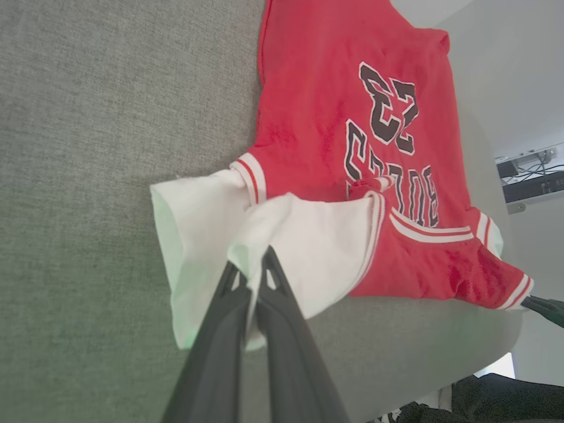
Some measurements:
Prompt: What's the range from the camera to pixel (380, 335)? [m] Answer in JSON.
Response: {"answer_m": 0.231}

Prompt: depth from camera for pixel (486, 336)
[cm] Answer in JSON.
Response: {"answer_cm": 38.0}

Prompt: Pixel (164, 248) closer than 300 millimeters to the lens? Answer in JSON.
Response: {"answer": true}

